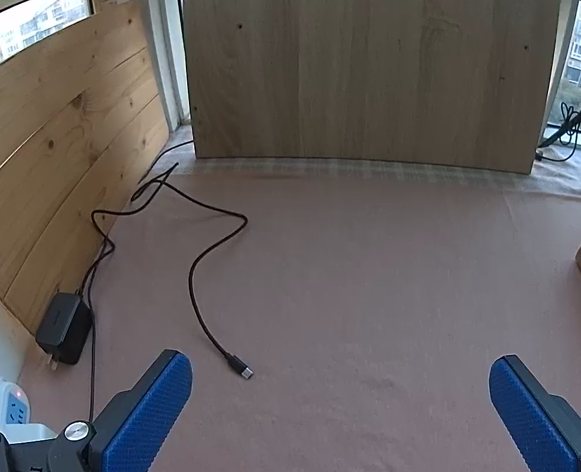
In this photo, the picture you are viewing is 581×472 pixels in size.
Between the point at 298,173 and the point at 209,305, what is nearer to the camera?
the point at 209,305

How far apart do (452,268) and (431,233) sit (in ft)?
0.192

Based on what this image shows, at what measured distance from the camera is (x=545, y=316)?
0.314 metres

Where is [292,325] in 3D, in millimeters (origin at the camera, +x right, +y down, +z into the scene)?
(1, 86, 346)

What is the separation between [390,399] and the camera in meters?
0.281

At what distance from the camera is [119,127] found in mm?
487

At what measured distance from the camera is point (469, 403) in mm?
265

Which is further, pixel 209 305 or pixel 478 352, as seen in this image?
pixel 209 305

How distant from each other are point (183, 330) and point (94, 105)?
321mm

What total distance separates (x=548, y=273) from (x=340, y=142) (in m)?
0.350

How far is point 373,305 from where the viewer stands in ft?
1.157

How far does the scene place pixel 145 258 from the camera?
427 mm

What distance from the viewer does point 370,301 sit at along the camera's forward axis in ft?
1.175

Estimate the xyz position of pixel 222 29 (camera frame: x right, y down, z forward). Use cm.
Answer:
(-10.9, -30.1, 46.4)

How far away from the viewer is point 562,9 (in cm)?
38.5

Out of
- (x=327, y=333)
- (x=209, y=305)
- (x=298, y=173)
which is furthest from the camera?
(x=298, y=173)

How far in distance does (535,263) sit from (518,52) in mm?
310
